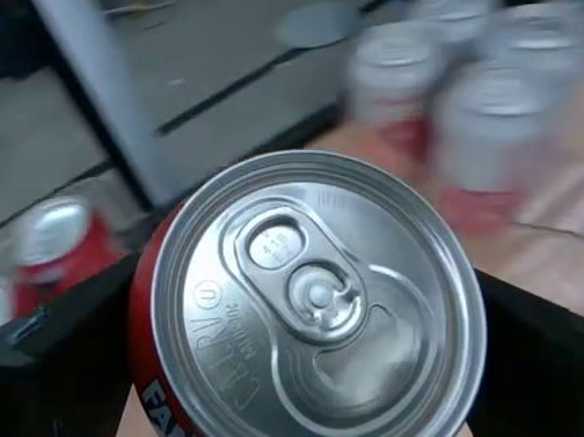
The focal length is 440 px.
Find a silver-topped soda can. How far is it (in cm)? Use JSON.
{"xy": [493, 130], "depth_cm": 26.5}
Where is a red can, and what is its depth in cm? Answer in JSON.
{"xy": [63, 246], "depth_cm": 28.4}
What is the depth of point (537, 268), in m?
0.325
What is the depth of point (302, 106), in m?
1.801
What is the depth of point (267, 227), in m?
0.079
